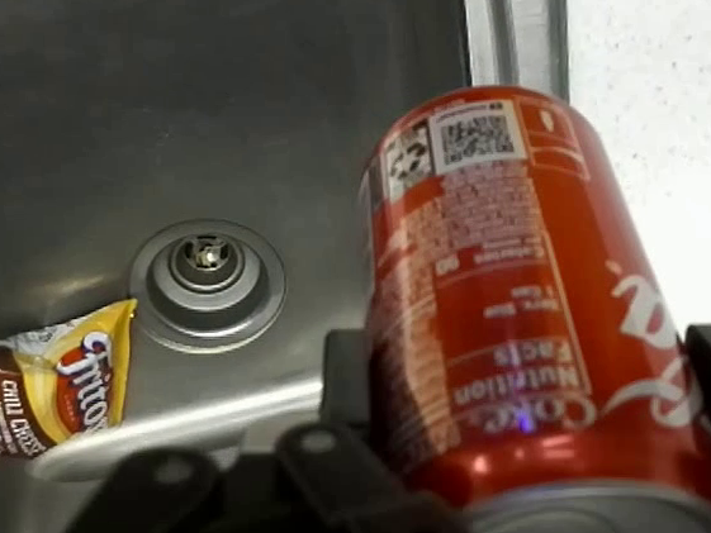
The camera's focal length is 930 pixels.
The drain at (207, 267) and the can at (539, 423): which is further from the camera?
The drain.
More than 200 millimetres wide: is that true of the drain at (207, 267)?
No.
